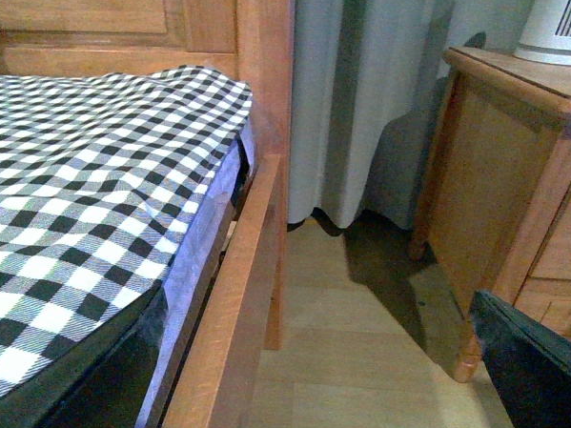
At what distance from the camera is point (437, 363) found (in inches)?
27.35

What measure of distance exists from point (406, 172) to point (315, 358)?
524mm

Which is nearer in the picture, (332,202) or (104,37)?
(104,37)

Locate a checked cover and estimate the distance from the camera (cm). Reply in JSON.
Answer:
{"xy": [74, 179], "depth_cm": 22.9}

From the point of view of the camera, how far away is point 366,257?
983 mm

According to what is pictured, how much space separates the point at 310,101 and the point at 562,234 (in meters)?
0.568

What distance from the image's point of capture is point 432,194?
849 millimetres

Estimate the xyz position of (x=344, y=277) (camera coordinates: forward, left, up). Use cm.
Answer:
(90.4, -14.1, -15.2)

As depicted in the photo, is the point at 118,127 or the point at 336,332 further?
the point at 336,332

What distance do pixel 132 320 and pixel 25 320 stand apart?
0.087 metres

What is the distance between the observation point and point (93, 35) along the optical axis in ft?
1.539

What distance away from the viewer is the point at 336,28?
81.9cm

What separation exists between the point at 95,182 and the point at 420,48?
81.3cm

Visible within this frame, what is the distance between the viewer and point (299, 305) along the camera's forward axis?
2.657 ft

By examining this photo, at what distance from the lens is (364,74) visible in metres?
0.826

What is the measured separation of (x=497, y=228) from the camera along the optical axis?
538mm

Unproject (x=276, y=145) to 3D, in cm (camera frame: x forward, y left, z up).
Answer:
(47.2, 1.1, 8.4)

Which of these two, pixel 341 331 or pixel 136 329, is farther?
pixel 341 331
